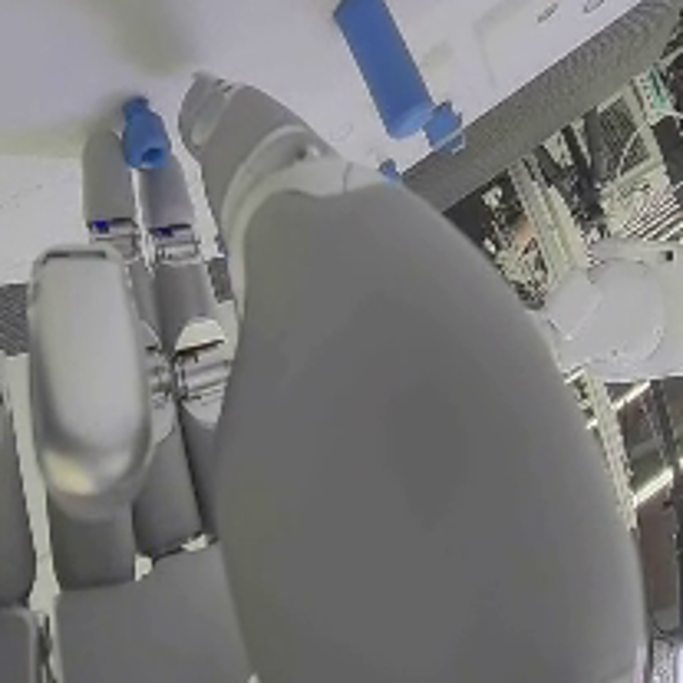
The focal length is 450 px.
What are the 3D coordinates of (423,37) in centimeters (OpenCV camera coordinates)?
(4.1, -11.0, 18.3)

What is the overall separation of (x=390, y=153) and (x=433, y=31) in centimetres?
11.3

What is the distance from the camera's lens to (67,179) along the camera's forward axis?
140 millimetres

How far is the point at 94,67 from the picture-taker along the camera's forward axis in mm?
98

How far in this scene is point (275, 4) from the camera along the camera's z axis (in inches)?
4.41

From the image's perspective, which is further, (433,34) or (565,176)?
(565,176)

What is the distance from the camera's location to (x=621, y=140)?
2219 millimetres

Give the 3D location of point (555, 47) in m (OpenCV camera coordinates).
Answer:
(0.160, -0.163, 0.273)

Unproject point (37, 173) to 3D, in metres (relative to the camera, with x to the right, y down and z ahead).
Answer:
(-0.106, -0.046, 0.127)

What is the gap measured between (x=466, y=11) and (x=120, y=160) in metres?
0.161

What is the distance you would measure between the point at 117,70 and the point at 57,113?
0.074 ft

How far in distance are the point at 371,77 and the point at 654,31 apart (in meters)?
0.476

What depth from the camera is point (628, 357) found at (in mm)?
388

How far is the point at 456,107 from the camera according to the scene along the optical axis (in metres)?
0.282

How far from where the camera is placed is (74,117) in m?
0.110

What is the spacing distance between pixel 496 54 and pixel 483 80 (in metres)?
0.031

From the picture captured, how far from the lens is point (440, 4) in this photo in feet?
0.533

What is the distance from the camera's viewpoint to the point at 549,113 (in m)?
0.474

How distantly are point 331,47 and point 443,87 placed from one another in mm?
119
